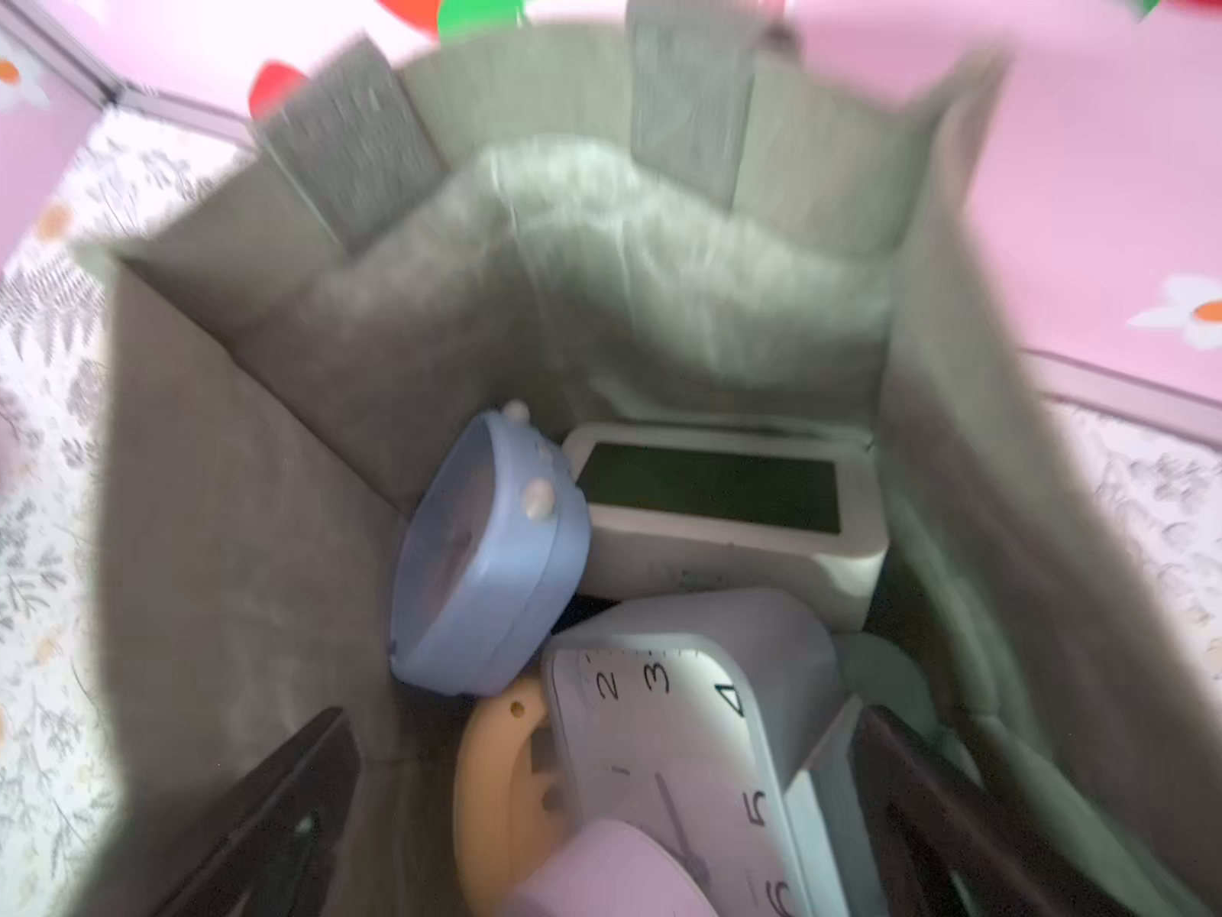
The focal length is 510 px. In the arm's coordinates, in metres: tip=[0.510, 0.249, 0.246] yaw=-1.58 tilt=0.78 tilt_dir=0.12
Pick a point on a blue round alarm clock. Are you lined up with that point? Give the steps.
Blue round alarm clock: pixel (490, 571)
Where the gripper would land if lowered vertically: (655, 663)
Gap right in the image ≈ -0.049 m
Gap up in the image ≈ 0.036 m
Image right, in the arm's axes = (cos(yaw), sin(yaw)) = (cos(-1.58), sin(-1.58)) = (-0.009, -1.000)
Image up, in the arm's axes = (-sin(yaw), cos(yaw)) = (1.000, -0.009)
Move = gap right × image right + gap up × image up = -0.049 × (-0.009, -1.000) + 0.036 × (1.000, -0.009) = (0.036, 0.049) m
Goal = tip + move = (0.510, 0.249) + (0.036, 0.049) = (0.546, 0.298) m
Distance to move = √(0.036² + 0.049²) = 0.061 m
Lined up (within 0.02 m)? 0.061 ≥ 0.02, so no
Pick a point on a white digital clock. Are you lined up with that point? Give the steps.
White digital clock: pixel (712, 509)
Where the gripper would land if lowered vertically: (655, 663)
Gap right in the image ≈ 0.028 m
Gap up in the image ≈ 0.060 m
Image right, in the arm's axes = (cos(yaw), sin(yaw)) = (cos(-1.58), sin(-1.58)) = (-0.009, -1.000)
Image up, in the arm's axes = (-sin(yaw), cos(yaw)) = (1.000, -0.009)
Move = gap right × image right + gap up × image up = 0.028 × (-0.009, -1.000) + 0.060 × (1.000, -0.009) = (0.060, -0.029) m
Goal = tip + move = (0.510, 0.249) + (0.060, -0.029) = (0.570, 0.220) m
Distance to move = √(0.060² + (-0.029)²) = 0.067 m
Lined up (within 0.02 m)? 0.067 ≥ 0.02, so no
